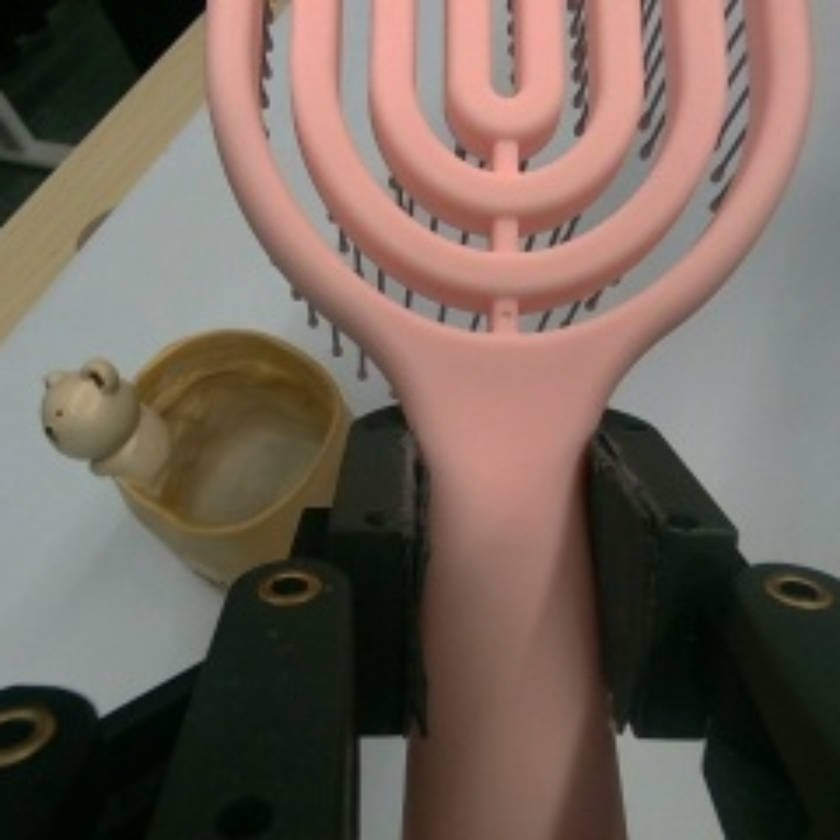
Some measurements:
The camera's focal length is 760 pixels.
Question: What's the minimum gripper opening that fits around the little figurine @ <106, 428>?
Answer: 2.4 centimeters

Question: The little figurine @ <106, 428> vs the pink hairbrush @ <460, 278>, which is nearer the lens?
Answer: the pink hairbrush

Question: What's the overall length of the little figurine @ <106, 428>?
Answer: 4.1 centimeters

